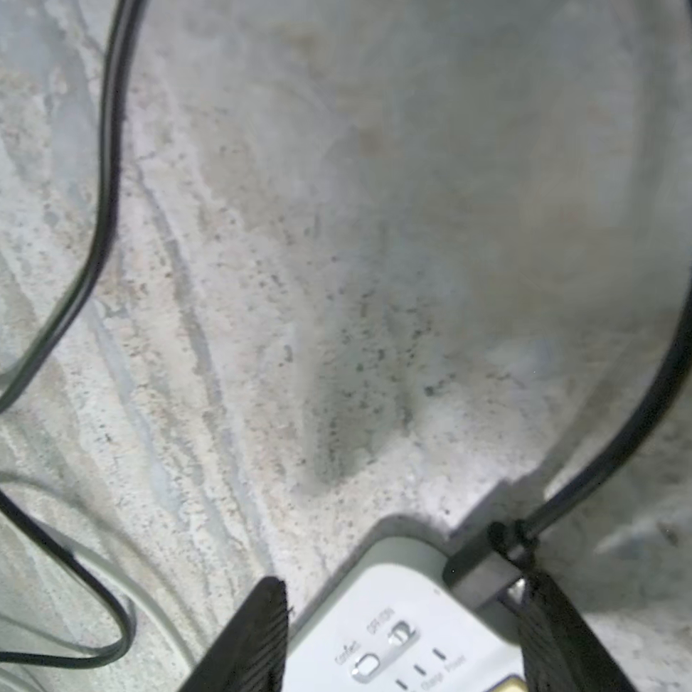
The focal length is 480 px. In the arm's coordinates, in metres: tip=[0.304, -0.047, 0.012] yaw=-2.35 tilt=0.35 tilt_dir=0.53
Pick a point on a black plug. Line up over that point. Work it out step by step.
Black plug: at (478, 572)
Spot straight below the gripper: (406, 580)
Offset right in the picture ≈ 0.015 m
Offset up in the picture ≈ 0.008 m
Picture right, in the arm's axes = (cos(yaw), sin(yaw)) = (cos(-2.35), sin(-2.35)) = (-0.703, -0.711)
Picture up, in the arm's axes = (-sin(yaw), cos(yaw)) = (0.711, -0.703)
Move = offset right * picture right + offset up * picture up = 0.015 * (-0.703, -0.711) + 0.008 * (0.711, -0.703) = (-0.005, -0.016) m
Target = tip + move = (0.304, -0.047) + (-0.005, -0.016) = (0.299, -0.063) m
Length of the move = sqrt((-0.005)^2 + (-0.016)^2) = 0.017 m
Already lined up (within 0.02 m)? 0.017 < 0.02, so yes
